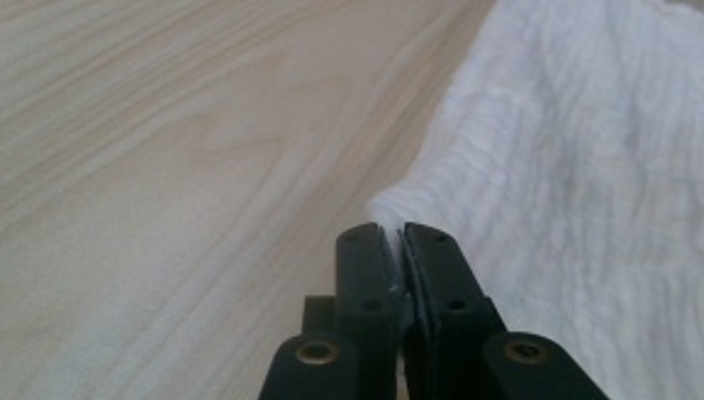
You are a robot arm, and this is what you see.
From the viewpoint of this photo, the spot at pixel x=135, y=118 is 6.0 inches away.
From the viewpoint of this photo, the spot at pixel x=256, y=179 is 6.1 inches away.
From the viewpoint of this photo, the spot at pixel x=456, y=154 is 6.9 inches away.
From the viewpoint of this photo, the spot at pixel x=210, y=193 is 5.8 inches away.
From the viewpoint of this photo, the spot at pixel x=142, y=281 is 5.0 inches away.
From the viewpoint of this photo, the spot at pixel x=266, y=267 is 5.5 inches away.
